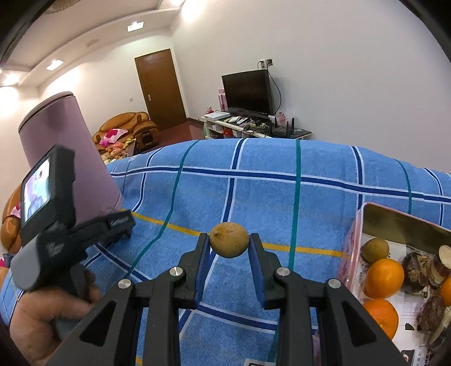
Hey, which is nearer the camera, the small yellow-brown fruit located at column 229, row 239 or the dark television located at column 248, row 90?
The small yellow-brown fruit is in front.
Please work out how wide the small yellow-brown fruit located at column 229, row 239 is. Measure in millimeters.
I'd put it at 26 mm.
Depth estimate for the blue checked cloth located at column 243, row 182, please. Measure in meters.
Around 0.206 m.
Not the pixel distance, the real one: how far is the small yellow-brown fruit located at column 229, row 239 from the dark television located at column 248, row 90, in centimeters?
About 178.9 cm, straight-line.
